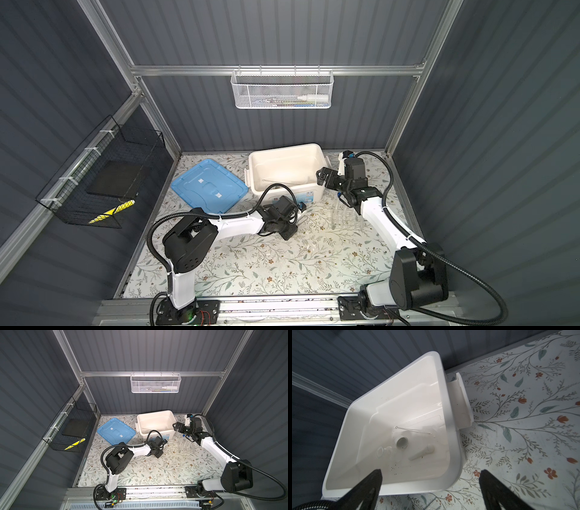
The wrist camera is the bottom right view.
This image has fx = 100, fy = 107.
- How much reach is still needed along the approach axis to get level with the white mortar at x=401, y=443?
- 22.1 centimeters
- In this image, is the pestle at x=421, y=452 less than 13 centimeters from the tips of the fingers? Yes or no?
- no
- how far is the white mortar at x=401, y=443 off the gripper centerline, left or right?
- left: 9.8 centimeters
